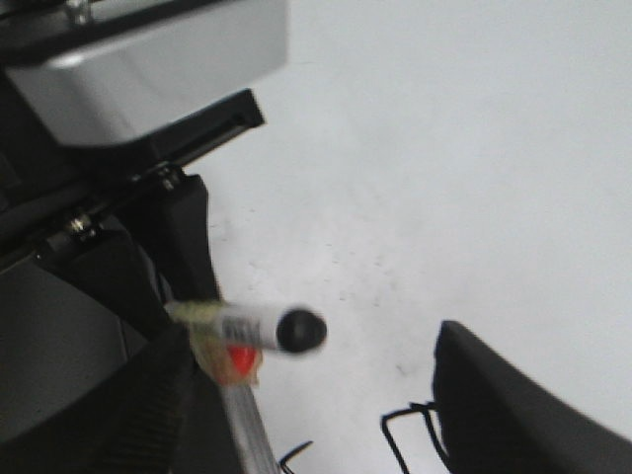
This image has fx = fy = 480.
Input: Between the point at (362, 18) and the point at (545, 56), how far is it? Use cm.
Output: around 14.8 cm
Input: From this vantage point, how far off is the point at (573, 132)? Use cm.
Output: around 31.1 cm
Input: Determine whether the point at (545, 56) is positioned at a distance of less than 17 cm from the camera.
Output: no
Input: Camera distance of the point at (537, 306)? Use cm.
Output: around 27.7 cm
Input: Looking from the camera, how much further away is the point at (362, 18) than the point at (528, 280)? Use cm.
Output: around 11.9 cm
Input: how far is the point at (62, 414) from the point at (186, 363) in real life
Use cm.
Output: around 2.8 cm
